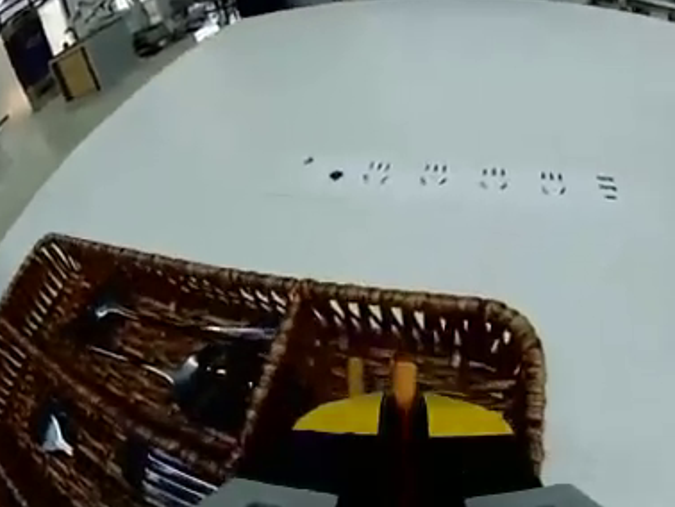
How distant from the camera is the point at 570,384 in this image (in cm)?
14.9

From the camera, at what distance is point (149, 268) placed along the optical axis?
198 mm

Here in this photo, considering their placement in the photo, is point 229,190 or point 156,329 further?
point 229,190

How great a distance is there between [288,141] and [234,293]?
182 mm

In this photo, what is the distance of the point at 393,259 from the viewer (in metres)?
0.22

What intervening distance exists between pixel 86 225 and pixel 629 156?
50.6 centimetres

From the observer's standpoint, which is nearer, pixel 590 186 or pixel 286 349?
pixel 286 349

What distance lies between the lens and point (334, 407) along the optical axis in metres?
0.10

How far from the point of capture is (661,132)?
236mm

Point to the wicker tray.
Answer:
[511,347]

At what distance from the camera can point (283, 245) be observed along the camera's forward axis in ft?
0.80

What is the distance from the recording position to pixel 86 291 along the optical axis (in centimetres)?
25.5

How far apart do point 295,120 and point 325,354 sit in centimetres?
25.0

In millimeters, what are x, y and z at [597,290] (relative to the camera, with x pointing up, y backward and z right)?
(-23, -173, 143)

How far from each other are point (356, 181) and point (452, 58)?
0.24 meters

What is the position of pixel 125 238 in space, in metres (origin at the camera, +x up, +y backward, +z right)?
(0.010, -0.293, -0.187)

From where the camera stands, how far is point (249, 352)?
0.17 m
